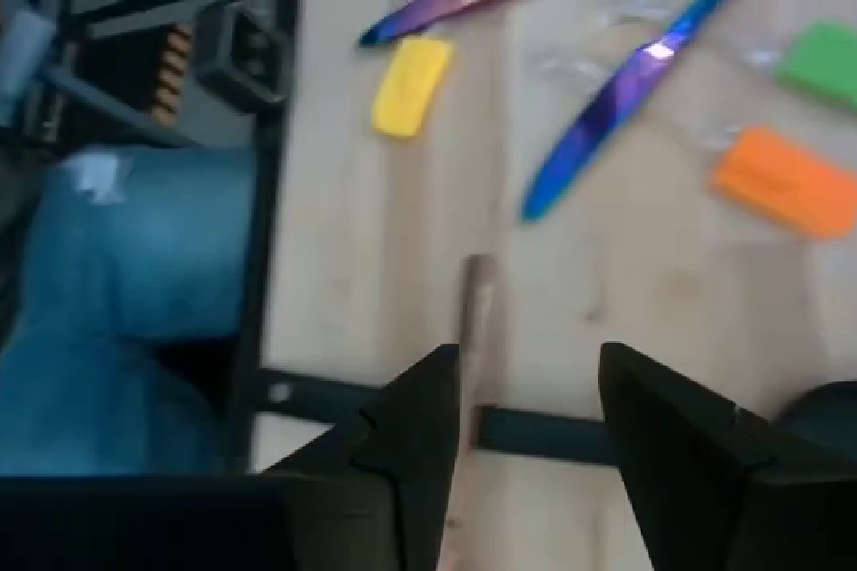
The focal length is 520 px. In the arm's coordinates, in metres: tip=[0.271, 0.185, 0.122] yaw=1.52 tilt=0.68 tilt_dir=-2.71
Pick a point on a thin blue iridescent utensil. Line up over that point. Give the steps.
Thin blue iridescent utensil: at (640, 73)
Where the gripper would land: (623, 390)
Gap right in the picture ~ 0.017 m
Gap up in the picture ~ 0.153 m
Picture right, in the arm's axes = (cos(yaw), sin(yaw)) = (cos(1.52), sin(1.52)) = (0.051, 0.999)
Picture up, in the arm's axes = (-sin(yaw), cos(yaw)) = (-0.999, 0.051)
Move = gap right * picture right + gap up * picture up = 0.017 * (0.051, 0.999) + 0.153 * (-0.999, 0.051) = (-0.152, 0.025) m
Goal = tip + move = (0.271, 0.185) + (-0.152, 0.025) = (0.119, 0.210) m
Length of the move = sqrt((-0.152)**2 + 0.025**2) = 0.154 m
Lined up before moving (within 0.02 m)? 0.154 >= 0.02, so no
